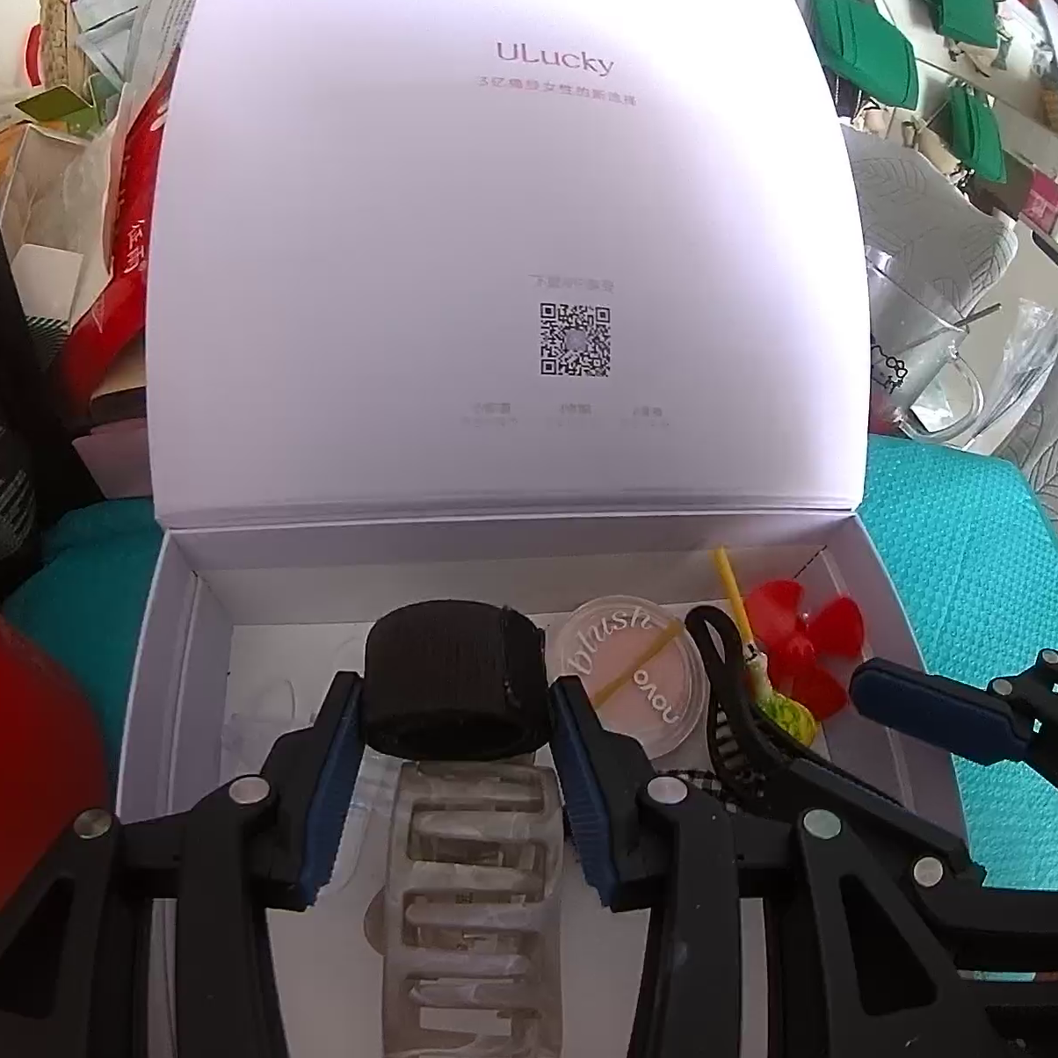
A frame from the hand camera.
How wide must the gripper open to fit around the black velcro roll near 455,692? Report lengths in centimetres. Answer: 3.7 centimetres
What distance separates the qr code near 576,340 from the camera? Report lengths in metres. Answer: 0.124 metres
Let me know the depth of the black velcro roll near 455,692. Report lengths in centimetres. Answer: 9.8 centimetres
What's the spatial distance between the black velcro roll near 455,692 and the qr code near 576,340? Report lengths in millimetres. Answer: 87 millimetres
